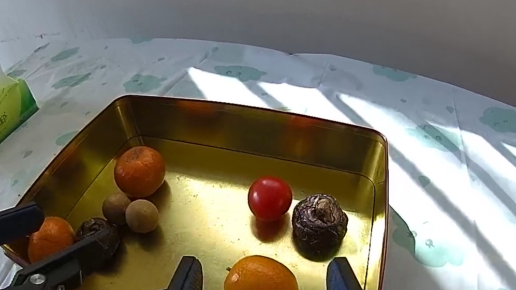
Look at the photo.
Hey, how wide's the wrinkled dark fruit near <318, 220>?
Answer: 36 mm
Tell me if the cherry tomato near <269, 194> would slide into a 10 mm opening without touching the sides. (yes/no)
Answer: no
What is the Euclidean distance between the wrinkled dark fruit near <318, 220> and the cherry tomato near <269, 194>?
Answer: 37 mm
